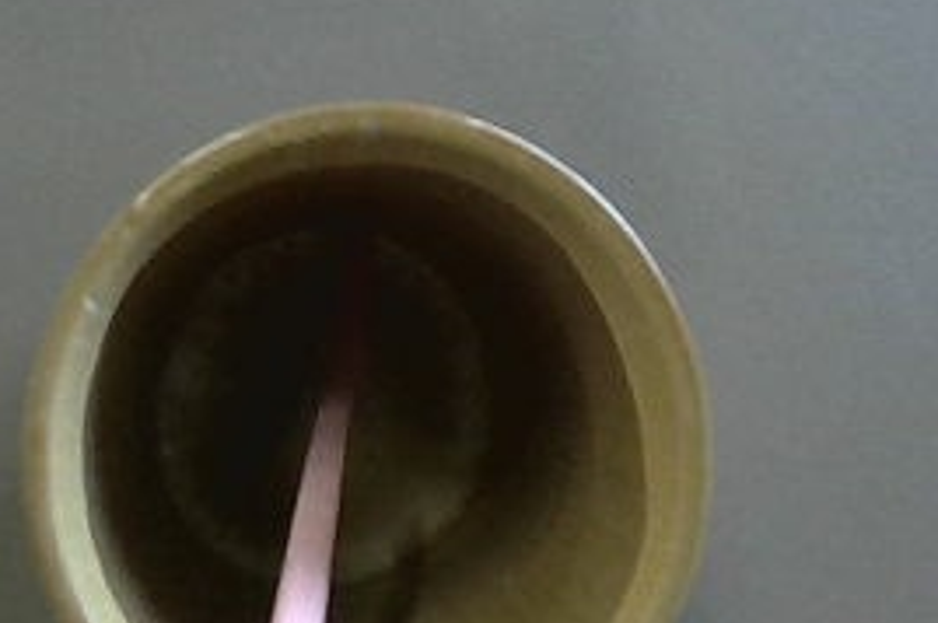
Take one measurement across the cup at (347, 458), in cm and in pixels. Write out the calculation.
Actual size ≈ 8.2 cm
Edge pixels: (26, 458), (708, 458)
Size in pixels = 708 - 26 = 682 px
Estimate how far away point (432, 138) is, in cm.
20.1
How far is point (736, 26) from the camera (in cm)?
33.0
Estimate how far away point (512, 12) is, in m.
0.33
